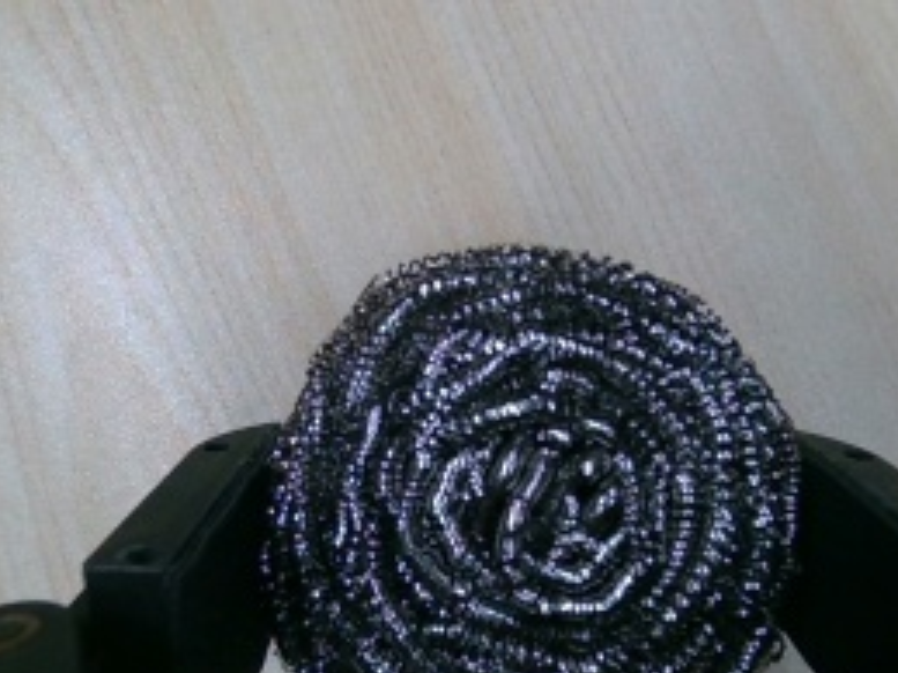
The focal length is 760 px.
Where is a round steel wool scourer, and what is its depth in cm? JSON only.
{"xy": [528, 560], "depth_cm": 7.4}
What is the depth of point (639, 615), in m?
0.07
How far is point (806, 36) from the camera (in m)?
0.12
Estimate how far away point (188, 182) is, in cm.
11.6
